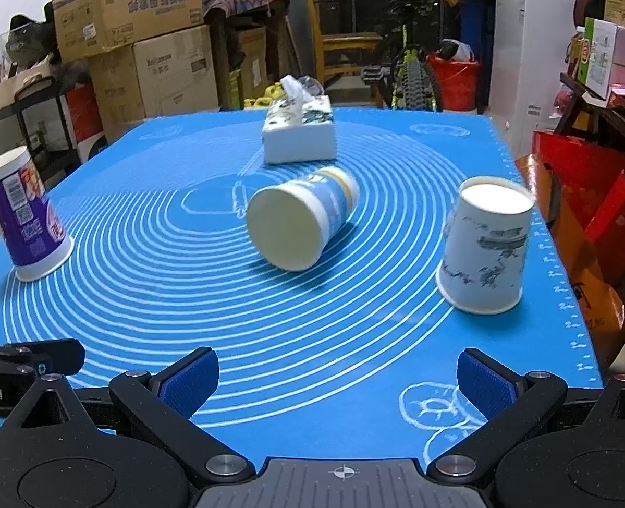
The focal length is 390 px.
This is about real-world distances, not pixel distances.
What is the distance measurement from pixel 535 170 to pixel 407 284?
53.4cm

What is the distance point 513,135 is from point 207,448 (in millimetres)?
1669

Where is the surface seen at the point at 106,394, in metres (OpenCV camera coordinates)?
(-0.052, 0.034, 0.083)

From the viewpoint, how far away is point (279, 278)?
0.309 m

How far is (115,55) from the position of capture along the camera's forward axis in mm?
990

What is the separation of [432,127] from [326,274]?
383 mm

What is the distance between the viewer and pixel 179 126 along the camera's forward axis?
2.252 feet

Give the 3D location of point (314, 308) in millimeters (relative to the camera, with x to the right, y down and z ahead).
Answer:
(1, 39, 278)

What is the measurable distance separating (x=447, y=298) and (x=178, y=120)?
66.3 centimetres

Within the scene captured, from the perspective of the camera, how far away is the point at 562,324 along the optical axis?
0.237 m

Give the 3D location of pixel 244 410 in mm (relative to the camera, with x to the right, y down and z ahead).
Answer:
(-41, 92, 214)

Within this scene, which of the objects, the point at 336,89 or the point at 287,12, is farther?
the point at 336,89

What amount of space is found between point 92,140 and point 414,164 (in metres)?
1.219

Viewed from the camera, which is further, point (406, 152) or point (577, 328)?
point (406, 152)

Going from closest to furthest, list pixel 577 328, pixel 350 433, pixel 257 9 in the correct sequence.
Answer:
1. pixel 350 433
2. pixel 577 328
3. pixel 257 9

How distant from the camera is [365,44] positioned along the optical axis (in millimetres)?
1927

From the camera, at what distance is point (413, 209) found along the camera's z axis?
1.234 ft

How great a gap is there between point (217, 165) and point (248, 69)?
4.579 feet

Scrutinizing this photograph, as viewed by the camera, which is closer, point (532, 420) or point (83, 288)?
point (532, 420)

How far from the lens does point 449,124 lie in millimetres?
576

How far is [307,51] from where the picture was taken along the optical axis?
214.9cm

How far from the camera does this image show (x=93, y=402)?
0.078m

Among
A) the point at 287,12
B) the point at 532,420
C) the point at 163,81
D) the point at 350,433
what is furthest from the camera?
the point at 287,12
